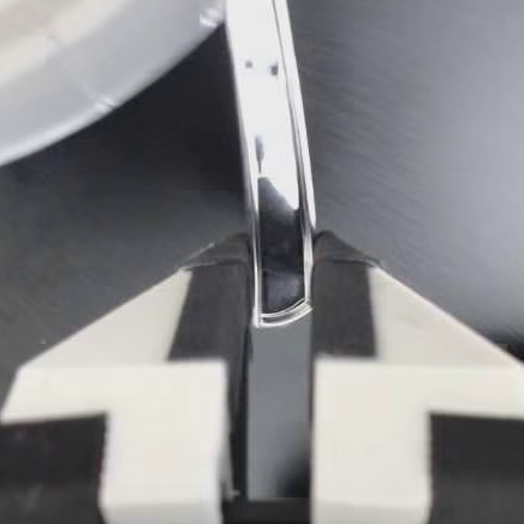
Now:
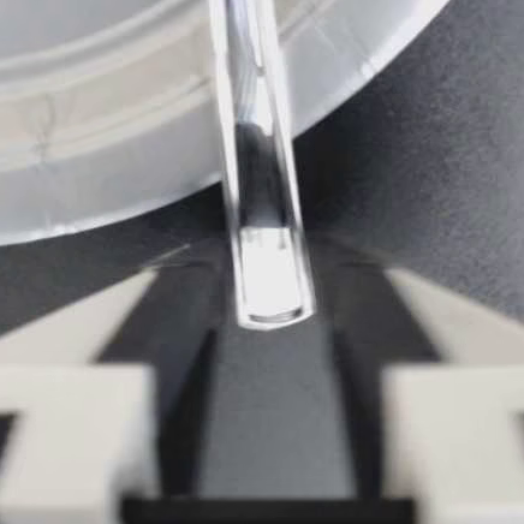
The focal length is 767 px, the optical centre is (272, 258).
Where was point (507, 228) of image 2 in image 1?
[361, 179]
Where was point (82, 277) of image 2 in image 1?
out of view
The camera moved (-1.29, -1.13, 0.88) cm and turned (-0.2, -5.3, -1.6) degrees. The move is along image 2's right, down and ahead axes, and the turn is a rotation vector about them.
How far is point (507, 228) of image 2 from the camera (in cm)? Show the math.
In image 1: (361, 179)
Lens distortion: small
Corrected for the turn = (361, 179) rotated by (0.2, 5.3, 1.6) degrees = (436, 179)
Parallax in x = 436 - 507 = -71 px
Pixels from centre = 436 - 272 = 164 px
Depth = (focal length × move right - pixels from centre × move ahead) / parallax = (767 × (-1.29) - 164 × 0.88) / (-71) = (-989.43 - 144.32) / (-71) = -1133.75 / (-71) = 16.0 cm
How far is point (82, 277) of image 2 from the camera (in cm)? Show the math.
In image 1: out of view, so can't triangulate
Estimated depth ≈ 16.4 cm
